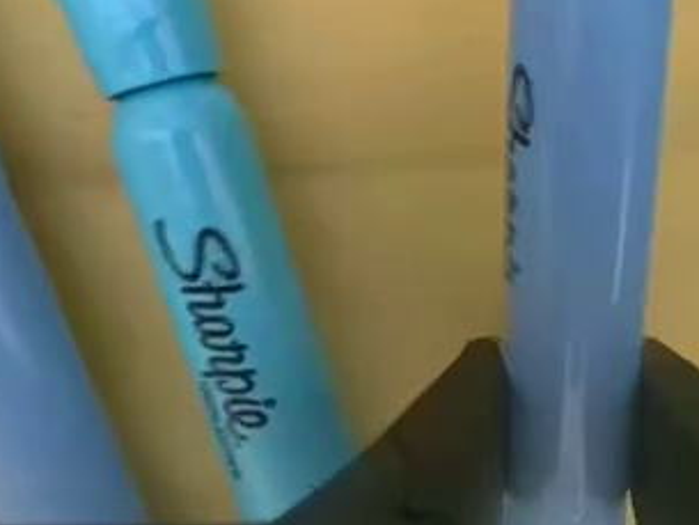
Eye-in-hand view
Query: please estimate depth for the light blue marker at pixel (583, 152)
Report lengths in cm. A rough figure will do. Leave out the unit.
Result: 8
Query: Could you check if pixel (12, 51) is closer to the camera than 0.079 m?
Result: Nope.
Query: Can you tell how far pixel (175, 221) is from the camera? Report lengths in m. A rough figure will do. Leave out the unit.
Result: 0.09
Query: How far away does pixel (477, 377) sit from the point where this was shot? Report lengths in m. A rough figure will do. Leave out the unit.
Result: 0.09
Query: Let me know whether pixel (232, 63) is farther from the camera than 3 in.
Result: Yep.
